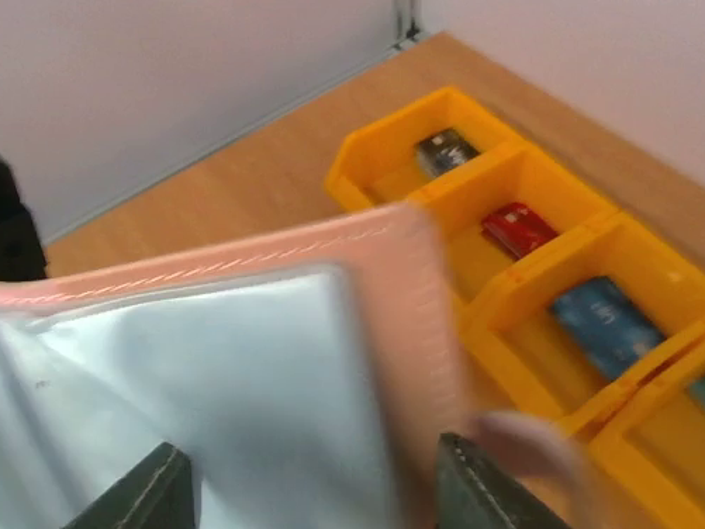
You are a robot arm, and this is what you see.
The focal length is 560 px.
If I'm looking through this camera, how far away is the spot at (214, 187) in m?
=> about 0.693 meters
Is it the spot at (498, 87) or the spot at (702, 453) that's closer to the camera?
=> the spot at (702, 453)
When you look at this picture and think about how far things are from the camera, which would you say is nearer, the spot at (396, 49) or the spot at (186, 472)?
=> the spot at (186, 472)
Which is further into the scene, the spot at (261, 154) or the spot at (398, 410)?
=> the spot at (261, 154)
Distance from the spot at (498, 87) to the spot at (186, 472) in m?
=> about 0.747 meters
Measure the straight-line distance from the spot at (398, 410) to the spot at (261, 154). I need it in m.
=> about 0.669 meters
